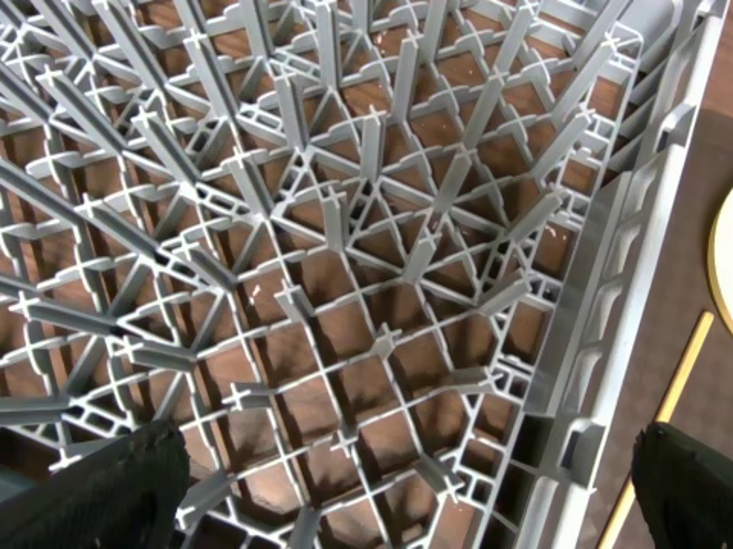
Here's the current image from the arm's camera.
how much farther pixel [707, 365] is than pixel [17, 500]	26.0 centimetres.
distance between pixel [603, 328] and pixel [396, 145]	19.1 centimetres.
depth at pixel [603, 328]	25.3 centimetres.
more distant: pixel [657, 81] or pixel [684, 475]	Pixel [657, 81].
estimated depth of pixel [675, 377]	32.2 centimetres.
pixel [396, 145] distance from viewpoint	35.7 centimetres.
